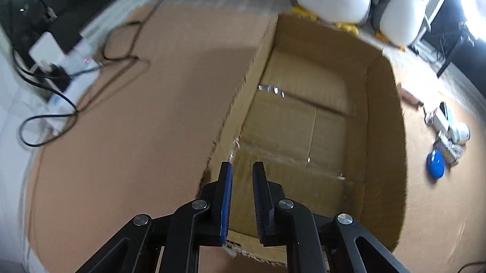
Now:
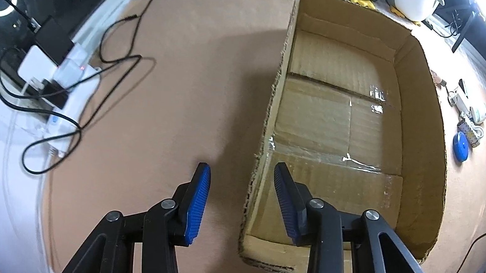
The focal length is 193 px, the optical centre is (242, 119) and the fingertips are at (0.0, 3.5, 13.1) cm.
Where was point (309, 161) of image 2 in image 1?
[270, 161]
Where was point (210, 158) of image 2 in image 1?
[186, 153]
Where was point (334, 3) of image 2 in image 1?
[309, 25]
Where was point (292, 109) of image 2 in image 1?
[258, 115]
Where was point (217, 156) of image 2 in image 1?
[193, 151]
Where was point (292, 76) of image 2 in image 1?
[262, 87]
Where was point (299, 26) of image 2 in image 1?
[276, 45]
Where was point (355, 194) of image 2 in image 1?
[313, 195]
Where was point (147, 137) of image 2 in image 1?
[135, 128]
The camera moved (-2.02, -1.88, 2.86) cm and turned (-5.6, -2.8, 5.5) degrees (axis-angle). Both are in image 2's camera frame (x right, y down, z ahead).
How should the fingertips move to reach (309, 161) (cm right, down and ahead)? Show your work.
Same point in image 1: (270, 161)
Lens distortion: too large to triangulate
Depth by eye ≈ 16.2 cm
Right of the camera ≈ 6.0 cm
Down from the camera ≈ 3.8 cm
From the fingertips = (right, down, depth) − fingertips = (6.0, 3.8, 16.2) − (0.0, 3.5, 13.1) = (6.0, 0.3, 3.1) cm
Is that point where the fingertips would close? no
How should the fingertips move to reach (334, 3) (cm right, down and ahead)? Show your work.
Same point in image 1: (309, 25)
Lens distortion: too large to triangulate
Depth by eye ≈ 17.3 cm
Right of the camera ≈ 10.6 cm
Down from the camera ≈ -13.3 cm
From the fingertips = (right, down, depth) − fingertips = (10.6, -13.3, 17.3) − (0.0, 3.5, 13.1) = (10.6, -16.8, 4.2) cm
Is that point where the fingertips would close? no
